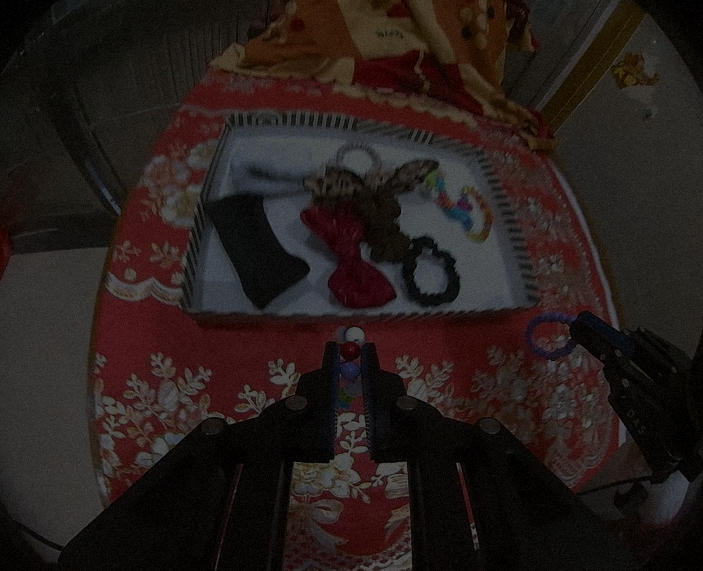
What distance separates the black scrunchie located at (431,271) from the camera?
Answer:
Around 25.5 centimetres.
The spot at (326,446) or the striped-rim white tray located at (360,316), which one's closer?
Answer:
The spot at (326,446).
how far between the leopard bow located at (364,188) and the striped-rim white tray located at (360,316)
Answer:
Around 12.4 centimetres.
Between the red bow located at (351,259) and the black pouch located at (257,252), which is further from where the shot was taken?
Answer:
The red bow.
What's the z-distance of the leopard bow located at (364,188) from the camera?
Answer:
Around 24.2 centimetres.
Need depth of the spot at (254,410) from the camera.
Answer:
Around 18.2 centimetres.
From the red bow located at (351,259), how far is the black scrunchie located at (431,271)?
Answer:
Around 8.7 centimetres.
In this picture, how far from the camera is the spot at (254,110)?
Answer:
Around 30.0 centimetres.
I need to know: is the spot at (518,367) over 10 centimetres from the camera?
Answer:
Yes.
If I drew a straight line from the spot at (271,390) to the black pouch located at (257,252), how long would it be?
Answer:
Around 10.5 centimetres.
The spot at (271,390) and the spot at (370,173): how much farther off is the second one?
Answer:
Around 7.6 centimetres.
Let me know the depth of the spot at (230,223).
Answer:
Around 19.3 centimetres.
